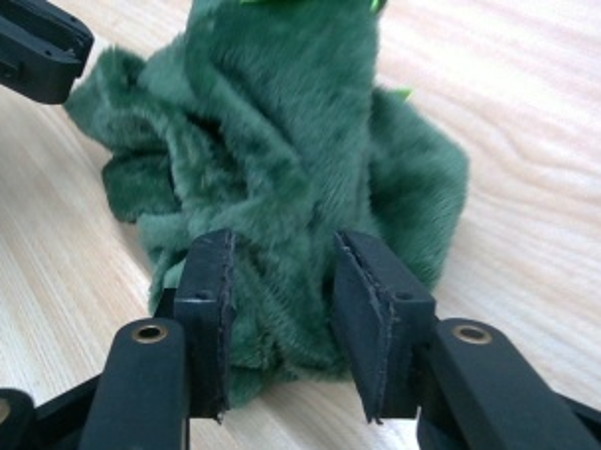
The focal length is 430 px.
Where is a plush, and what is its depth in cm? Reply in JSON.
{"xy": [271, 150], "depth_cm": 11.9}
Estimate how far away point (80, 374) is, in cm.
17.1
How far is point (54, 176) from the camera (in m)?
0.242
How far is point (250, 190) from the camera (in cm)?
11.5
